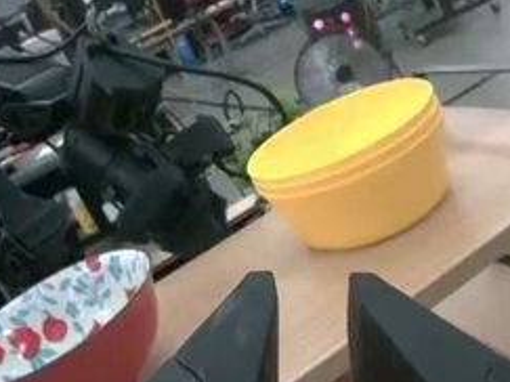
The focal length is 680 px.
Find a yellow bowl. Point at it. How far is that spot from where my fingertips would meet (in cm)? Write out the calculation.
Where the fingertips would meet: at (311, 294), depth ≈ 10.9 cm
Yellow bowl: at (343, 215), depth ≈ 37.4 cm
Forward = object depth − fingertip depth = 37.4 − 10.9 = 26.5 cm
Right of the fingertips ≈ 4.3 cm
Down from the fingertips ≈ 0.2 cm
Distance = √(forward² + right² + down²) = √(26.5² + 4.3² + 0.2²) = 26.8 cm
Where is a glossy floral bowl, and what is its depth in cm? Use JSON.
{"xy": [40, 372], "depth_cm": 30.2}
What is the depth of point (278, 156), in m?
0.443
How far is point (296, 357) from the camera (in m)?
0.321
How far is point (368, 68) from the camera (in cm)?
376.2
